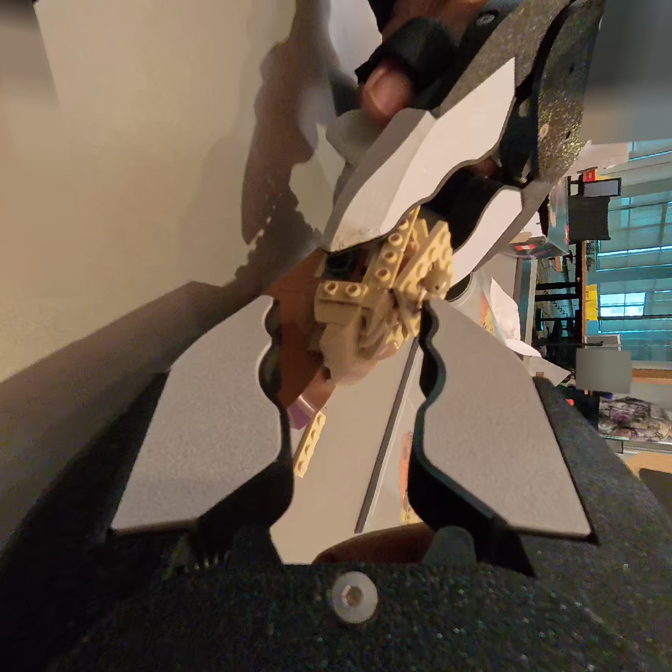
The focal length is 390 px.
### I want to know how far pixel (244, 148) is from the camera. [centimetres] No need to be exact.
16

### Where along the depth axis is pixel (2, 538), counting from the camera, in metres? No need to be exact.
0.10

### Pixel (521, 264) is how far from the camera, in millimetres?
671

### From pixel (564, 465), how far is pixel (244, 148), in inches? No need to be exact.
6

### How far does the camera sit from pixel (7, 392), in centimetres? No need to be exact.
10

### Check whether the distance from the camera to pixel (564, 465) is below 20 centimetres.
yes

